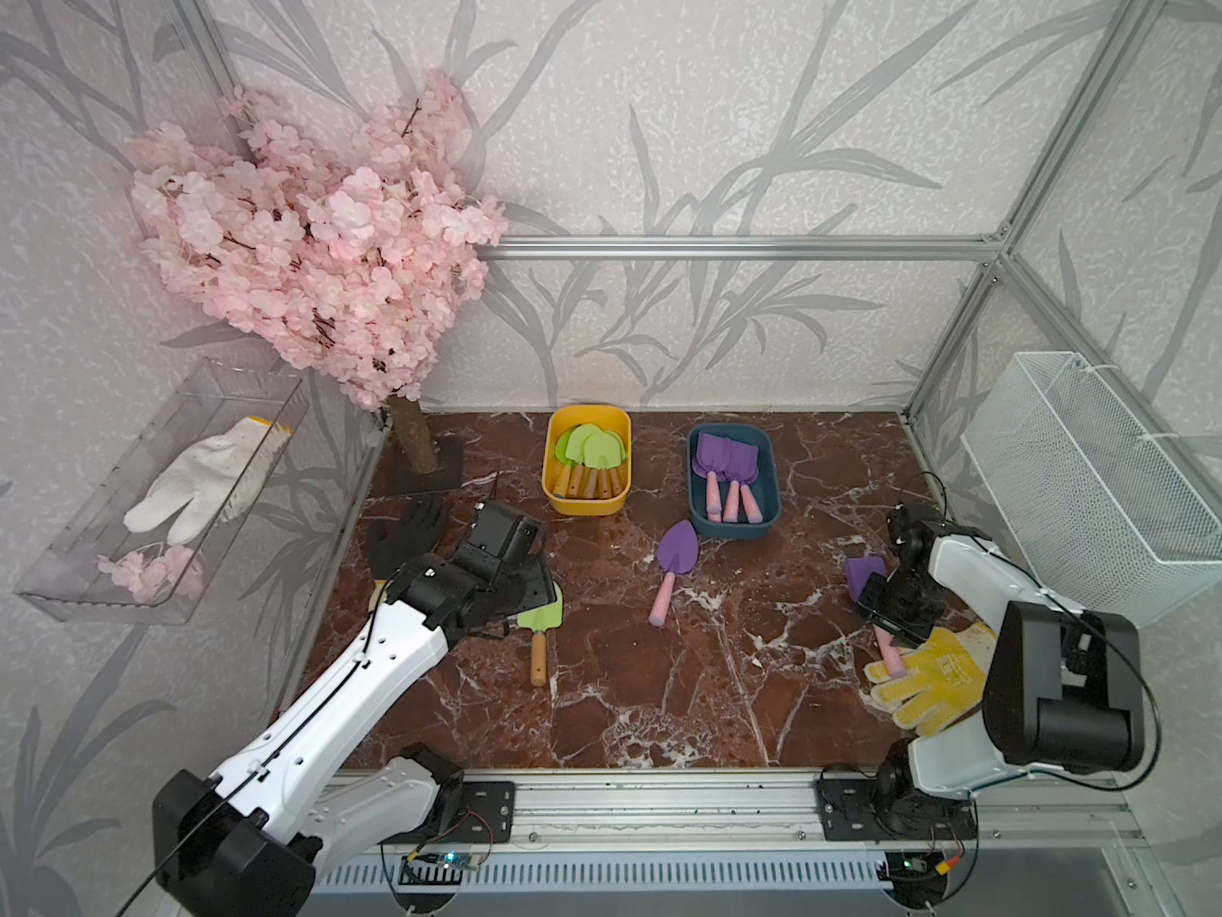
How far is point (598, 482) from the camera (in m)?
1.07
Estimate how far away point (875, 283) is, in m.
1.05
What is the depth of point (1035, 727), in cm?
44.9
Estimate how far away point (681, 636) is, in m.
0.91
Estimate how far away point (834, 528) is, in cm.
104.7
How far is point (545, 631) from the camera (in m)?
0.91
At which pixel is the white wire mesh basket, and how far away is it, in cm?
(1086, 519), 79.7 cm
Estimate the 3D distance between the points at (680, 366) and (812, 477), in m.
0.35
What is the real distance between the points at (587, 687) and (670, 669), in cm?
13.1
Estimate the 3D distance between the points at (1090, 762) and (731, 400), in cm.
90.7
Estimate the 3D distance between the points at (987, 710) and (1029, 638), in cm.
8.4
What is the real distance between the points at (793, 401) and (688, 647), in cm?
63.5
